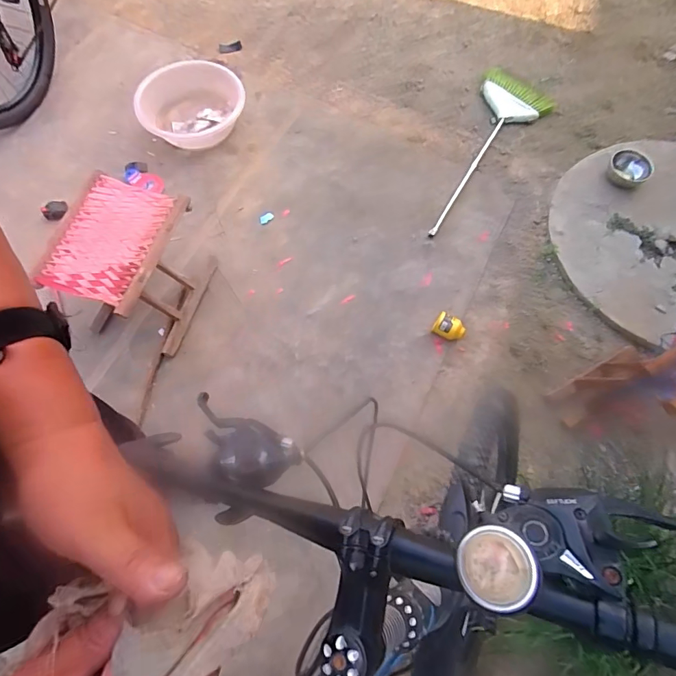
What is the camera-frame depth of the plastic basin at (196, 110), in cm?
139.6
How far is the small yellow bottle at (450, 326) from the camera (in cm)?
119.6
